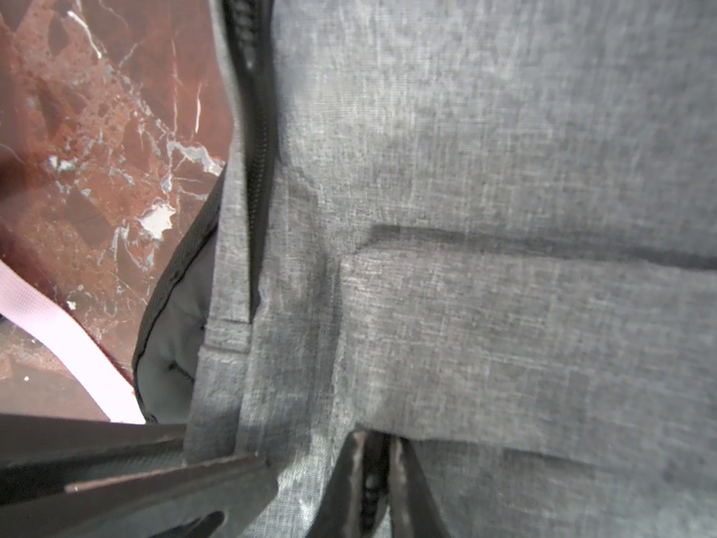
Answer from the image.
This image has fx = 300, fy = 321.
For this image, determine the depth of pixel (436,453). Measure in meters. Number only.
0.086
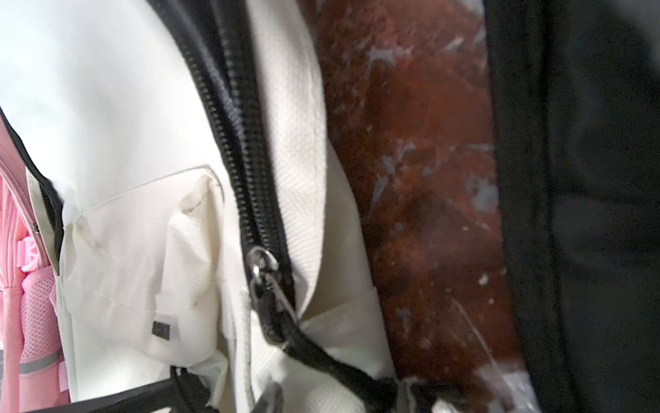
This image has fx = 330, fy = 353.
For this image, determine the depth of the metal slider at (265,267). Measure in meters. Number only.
0.091
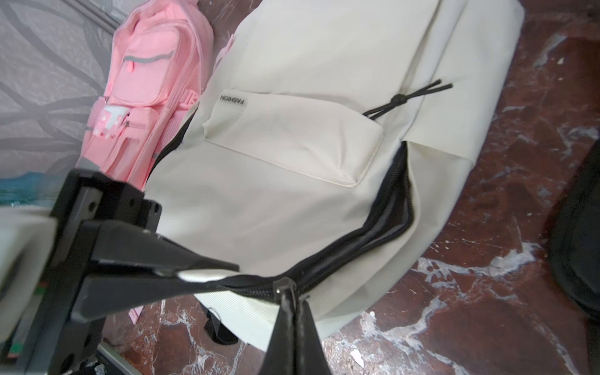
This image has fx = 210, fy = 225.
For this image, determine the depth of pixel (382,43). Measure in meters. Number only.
0.209
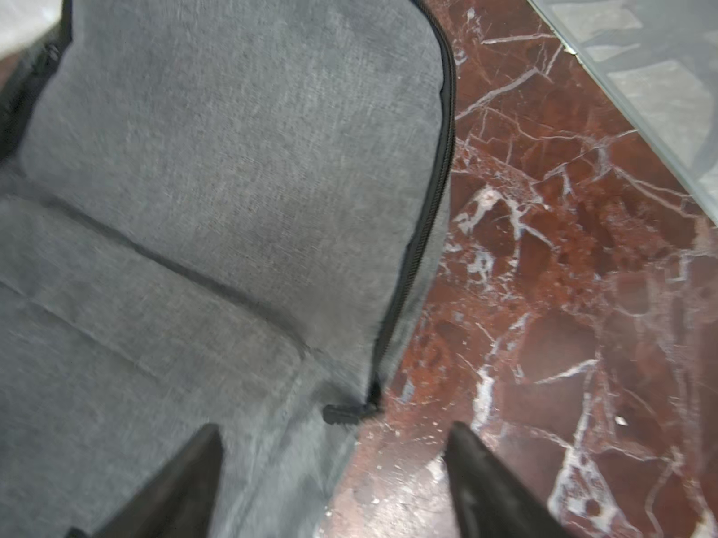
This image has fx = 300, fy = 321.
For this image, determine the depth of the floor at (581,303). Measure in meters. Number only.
0.278
